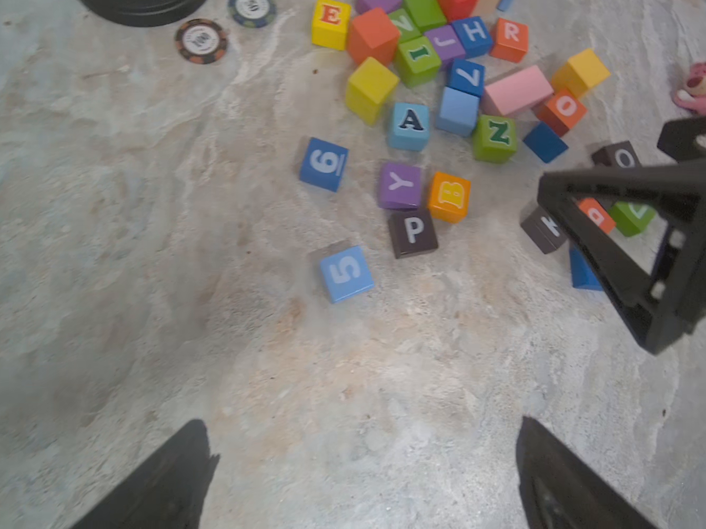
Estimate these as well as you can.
the dark block @ <412, 227> left/right from fingers: right 0.03 m
claw alignment to the plain pink block @ <517, 91>: right 0.13 m; up 0.05 m
the cube @ <374, 80> gripper-relative location: right 0.01 m; up 0.06 m; forward 0.22 m
sensor-to-dark block @ <412, 227> distance: 0.25 m
